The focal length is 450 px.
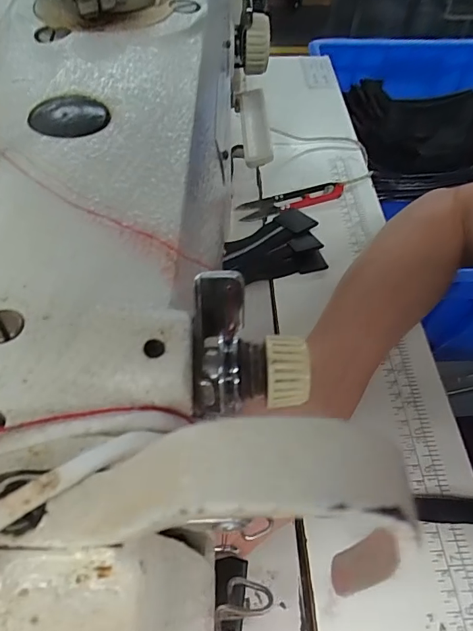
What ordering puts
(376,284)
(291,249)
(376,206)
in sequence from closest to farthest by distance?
1. (376,284)
2. (291,249)
3. (376,206)

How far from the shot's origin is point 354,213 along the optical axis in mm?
426

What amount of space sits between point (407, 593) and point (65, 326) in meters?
0.26

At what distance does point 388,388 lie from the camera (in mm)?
317

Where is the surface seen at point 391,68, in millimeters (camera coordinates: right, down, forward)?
(273, -435, 783)

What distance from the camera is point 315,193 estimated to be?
16.97 inches

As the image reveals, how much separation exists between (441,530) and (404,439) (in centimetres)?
5.6

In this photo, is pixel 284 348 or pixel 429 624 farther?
pixel 429 624

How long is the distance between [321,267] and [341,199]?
0.10 meters

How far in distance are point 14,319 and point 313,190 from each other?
392 mm

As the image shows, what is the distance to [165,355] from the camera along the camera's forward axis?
3.13 inches

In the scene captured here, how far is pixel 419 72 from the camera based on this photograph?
0.80 m

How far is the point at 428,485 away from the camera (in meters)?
0.28

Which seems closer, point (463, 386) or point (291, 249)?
point (291, 249)

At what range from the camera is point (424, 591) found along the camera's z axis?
9.67 inches

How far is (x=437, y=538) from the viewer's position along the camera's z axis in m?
0.26

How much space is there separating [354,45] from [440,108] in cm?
19.0

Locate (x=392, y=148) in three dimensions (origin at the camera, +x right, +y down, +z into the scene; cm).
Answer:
(25.6, -27.4, 73.0)

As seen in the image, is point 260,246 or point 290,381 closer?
point 290,381

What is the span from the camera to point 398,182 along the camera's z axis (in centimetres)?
77.8

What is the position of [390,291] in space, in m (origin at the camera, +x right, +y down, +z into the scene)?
(0.104, -0.016, 0.301)

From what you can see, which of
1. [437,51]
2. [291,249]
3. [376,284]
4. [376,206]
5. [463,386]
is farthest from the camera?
[463,386]

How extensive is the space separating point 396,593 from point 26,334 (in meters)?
0.26
